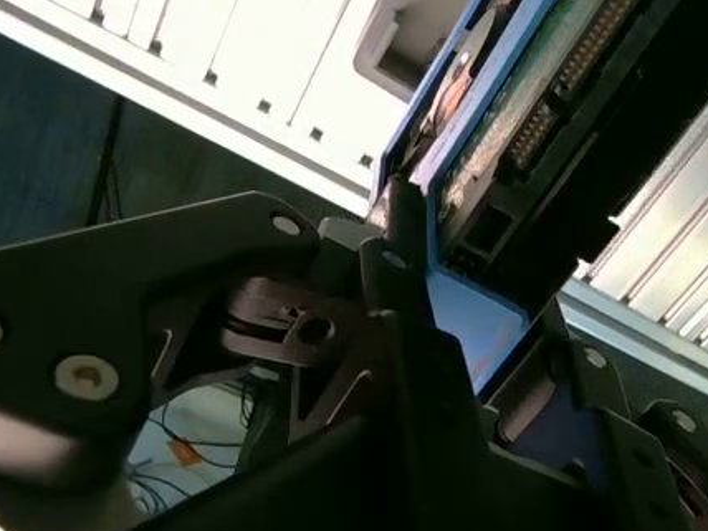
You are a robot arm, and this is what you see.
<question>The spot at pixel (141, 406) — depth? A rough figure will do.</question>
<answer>The distance between the lens and the spot at pixel (141, 406) is 7 cm.</answer>
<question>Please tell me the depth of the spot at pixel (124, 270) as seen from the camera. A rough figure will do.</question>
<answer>In this image, the depth of the spot at pixel (124, 270) is roughly 9 cm.</answer>
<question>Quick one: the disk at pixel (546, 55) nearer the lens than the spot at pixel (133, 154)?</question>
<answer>yes</answer>
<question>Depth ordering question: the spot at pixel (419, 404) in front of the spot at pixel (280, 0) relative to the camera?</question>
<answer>yes</answer>
